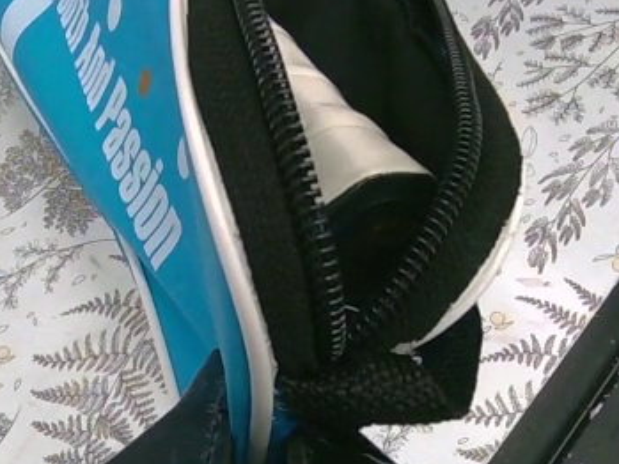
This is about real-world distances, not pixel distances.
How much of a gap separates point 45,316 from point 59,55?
188 mm

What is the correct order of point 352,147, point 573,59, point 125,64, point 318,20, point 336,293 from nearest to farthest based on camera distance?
point 336,293
point 352,147
point 318,20
point 125,64
point 573,59

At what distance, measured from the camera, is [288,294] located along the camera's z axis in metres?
0.101

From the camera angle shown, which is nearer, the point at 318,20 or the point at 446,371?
the point at 446,371

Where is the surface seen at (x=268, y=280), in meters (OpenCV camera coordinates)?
(-0.006, 0.007, 0.103)

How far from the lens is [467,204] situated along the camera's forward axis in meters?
0.111

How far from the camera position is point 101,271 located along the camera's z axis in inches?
15.57

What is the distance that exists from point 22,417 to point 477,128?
328 mm

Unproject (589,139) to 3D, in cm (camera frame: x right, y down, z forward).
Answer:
(16.1, -5.3, 41.1)

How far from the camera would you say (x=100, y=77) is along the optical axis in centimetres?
21.7

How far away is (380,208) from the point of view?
113 mm

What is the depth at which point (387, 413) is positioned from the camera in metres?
0.101

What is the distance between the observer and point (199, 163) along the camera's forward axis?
0.113m

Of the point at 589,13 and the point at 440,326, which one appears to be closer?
the point at 440,326

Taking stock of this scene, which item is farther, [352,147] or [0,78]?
[0,78]

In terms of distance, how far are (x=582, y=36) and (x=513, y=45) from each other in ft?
0.139

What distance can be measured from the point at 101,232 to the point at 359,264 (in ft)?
1.063

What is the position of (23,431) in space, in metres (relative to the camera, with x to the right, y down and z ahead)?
(-0.155, 0.108, 0.360)

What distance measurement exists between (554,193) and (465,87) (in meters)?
0.293

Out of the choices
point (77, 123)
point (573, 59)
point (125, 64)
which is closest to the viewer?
point (125, 64)

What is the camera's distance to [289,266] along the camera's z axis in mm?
102

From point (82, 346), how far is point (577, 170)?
29.7cm

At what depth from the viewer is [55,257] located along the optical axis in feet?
1.316
